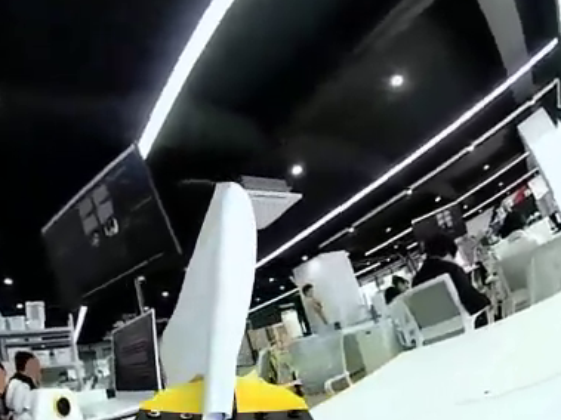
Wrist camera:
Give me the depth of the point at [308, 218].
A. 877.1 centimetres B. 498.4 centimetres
B. 498.4 centimetres
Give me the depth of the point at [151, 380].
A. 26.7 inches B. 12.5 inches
A. 26.7 inches
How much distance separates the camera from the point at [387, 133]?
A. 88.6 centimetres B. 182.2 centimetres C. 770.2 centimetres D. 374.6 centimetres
D. 374.6 centimetres
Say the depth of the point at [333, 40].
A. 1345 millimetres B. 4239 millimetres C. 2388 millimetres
C. 2388 millimetres
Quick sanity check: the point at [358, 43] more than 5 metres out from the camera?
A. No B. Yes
A. No
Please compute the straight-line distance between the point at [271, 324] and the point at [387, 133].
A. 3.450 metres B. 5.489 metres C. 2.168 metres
A. 3.450 metres
